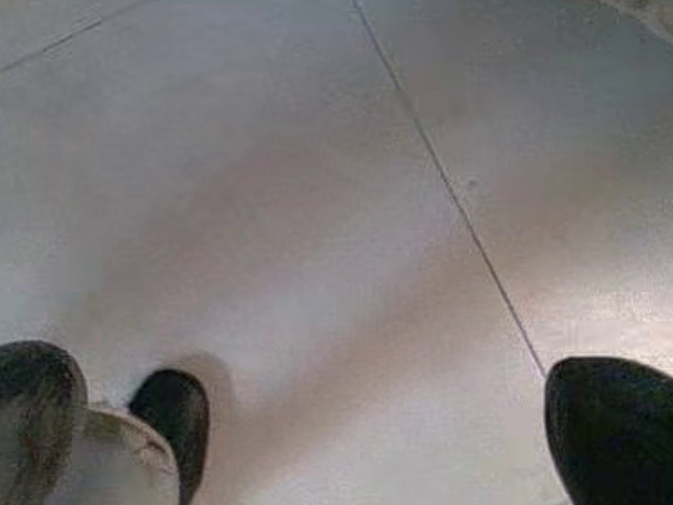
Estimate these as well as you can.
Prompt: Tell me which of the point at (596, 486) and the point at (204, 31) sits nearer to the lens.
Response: The point at (596, 486)

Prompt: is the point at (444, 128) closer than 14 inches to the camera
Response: No

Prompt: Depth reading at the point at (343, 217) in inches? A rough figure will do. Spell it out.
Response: Twenty-six inches

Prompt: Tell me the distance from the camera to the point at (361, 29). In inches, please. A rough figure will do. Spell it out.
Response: Twenty-six inches

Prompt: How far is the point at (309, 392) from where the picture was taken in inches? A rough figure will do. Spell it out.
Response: Twenty-five inches

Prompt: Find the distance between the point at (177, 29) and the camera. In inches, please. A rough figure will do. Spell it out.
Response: Twenty-six inches

